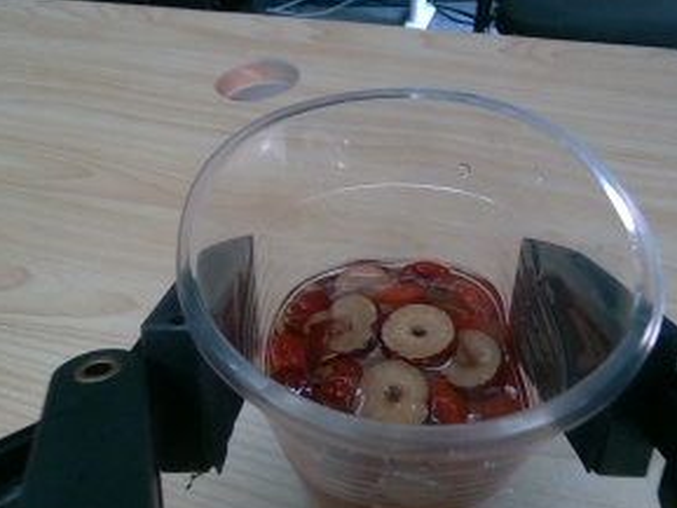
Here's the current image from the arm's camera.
<question>For the log: distance between the surface at (69, 90) and the surface at (52, 148)? Roughly is fine.</question>
<answer>64 millimetres</answer>
<question>depth from camera for the surface at (162, 143)
Roughly is fine.</question>
<answer>260 millimetres</answer>
<question>Next: the surface at (12, 249) or the surface at (52, 148), which is closer to the camera?</question>
<answer>The surface at (12, 249)</answer>
<question>Estimate how far from the lens the surface at (155, 207) is. Roughly is fine.</question>
<answer>227 millimetres</answer>
<question>Check if the surface at (172, 155) is closer to camera than the surface at (69, 90). Reply YES or NO.</question>
<answer>YES</answer>
<question>How far would I have to move to get from the surface at (371, 55) to the surface at (155, 207) in a straight line? Roughly is fine.</question>
<answer>168 millimetres</answer>
<question>Along the viewing direction, how far away is the surface at (371, 55)? Roughly is fine.</question>
<answer>313 millimetres</answer>
<question>Estimate the distance that separates the surface at (162, 143) and the surface at (172, 155). Roughly is fine.</question>
<answer>13 millimetres</answer>
